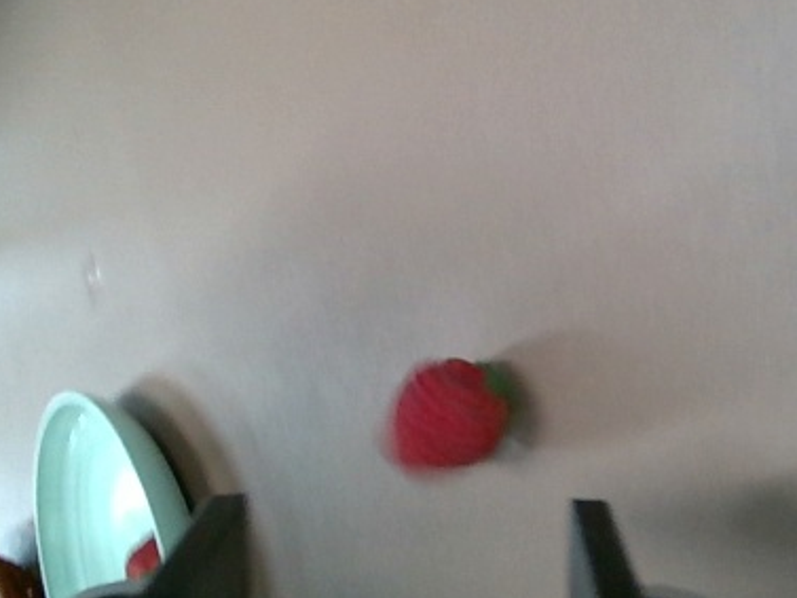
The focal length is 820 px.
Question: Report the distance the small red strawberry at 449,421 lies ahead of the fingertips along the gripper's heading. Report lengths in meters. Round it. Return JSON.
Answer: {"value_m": 0.07}

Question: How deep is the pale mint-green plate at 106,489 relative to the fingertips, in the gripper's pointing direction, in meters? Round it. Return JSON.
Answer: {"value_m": 0.29}

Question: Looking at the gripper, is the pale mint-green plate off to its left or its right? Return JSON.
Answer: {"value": "left"}

